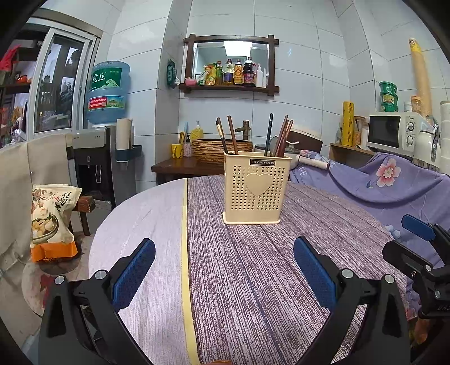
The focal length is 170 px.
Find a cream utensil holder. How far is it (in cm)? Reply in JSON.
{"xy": [255, 179], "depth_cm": 34.7}
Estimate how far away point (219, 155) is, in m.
0.935
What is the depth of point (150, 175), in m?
1.038
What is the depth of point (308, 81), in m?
1.092
